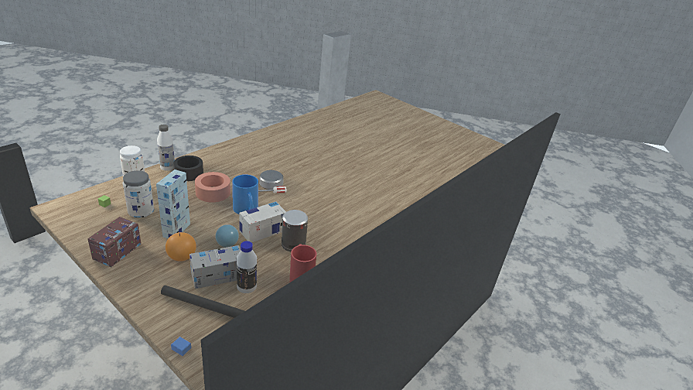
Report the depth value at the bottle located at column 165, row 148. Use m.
1.70
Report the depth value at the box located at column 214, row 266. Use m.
1.28
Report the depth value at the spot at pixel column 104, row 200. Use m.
1.53
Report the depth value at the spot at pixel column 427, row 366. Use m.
2.19
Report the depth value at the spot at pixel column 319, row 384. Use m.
1.37
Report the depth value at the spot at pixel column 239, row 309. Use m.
1.22
